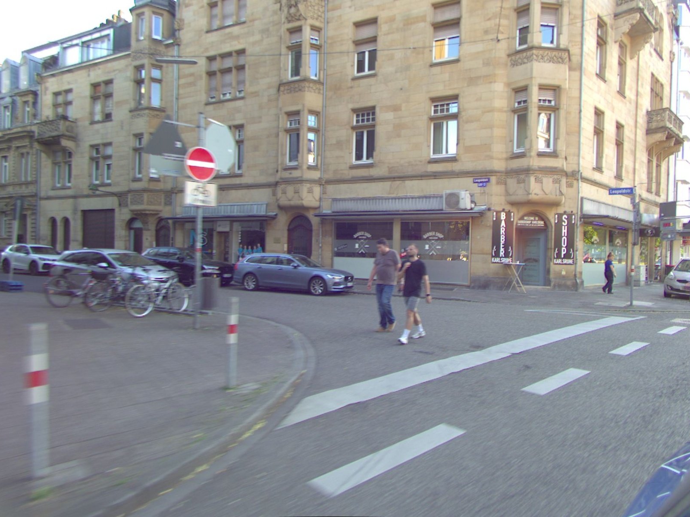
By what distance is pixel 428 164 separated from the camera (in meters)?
18.0

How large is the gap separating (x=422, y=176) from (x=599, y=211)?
7.07m

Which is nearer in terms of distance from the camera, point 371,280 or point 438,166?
point 371,280

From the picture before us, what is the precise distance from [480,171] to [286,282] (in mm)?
8715

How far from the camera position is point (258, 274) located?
16147 mm

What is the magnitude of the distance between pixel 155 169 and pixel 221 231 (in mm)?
15983

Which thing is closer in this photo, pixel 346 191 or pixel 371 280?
pixel 371 280

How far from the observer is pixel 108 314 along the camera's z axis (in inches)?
352

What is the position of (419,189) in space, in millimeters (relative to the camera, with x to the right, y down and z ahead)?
(3144, -2823, 18161)

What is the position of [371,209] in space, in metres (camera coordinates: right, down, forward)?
(1.19, -2.10, 18.96)

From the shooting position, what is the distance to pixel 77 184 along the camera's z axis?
27508 mm

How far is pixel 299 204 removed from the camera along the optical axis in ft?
65.0

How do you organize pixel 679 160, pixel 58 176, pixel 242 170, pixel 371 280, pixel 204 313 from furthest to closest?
pixel 58 176
pixel 679 160
pixel 242 170
pixel 204 313
pixel 371 280

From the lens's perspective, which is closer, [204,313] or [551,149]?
[204,313]

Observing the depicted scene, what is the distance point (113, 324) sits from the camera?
7.83 meters

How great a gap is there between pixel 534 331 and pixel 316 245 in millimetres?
12912

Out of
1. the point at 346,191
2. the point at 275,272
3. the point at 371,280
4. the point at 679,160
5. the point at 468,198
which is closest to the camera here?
the point at 371,280

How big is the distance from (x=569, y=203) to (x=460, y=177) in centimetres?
445

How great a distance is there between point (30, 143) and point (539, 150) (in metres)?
32.5

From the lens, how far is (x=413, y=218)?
60.0ft

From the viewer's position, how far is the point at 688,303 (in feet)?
46.4

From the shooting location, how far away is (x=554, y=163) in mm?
16468

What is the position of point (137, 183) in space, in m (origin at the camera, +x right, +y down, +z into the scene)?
(-11.88, -4.14, 24.09)
